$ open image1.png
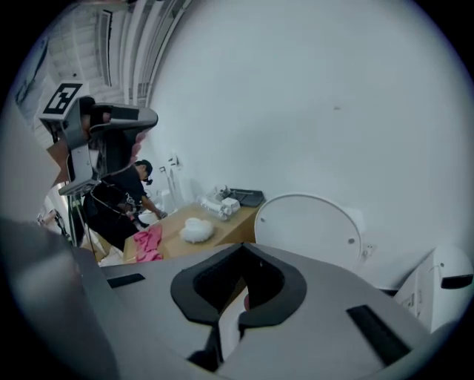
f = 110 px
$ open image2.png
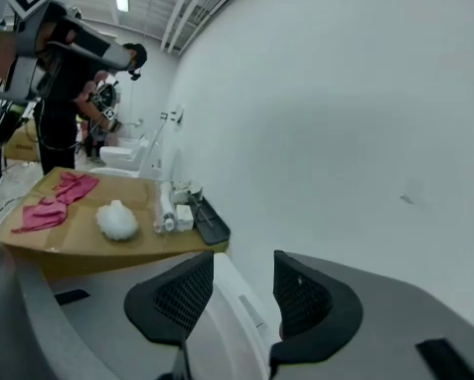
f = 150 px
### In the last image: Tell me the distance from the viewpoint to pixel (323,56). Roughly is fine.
~29 cm.

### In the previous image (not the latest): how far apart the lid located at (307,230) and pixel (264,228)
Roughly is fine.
~15 cm.

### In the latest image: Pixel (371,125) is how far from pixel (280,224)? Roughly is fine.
~31 cm.

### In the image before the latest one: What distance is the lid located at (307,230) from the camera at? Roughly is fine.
~29 cm.

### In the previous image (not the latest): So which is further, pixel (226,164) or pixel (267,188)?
Pixel (226,164).

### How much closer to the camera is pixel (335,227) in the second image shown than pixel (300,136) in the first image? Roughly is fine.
12 cm.

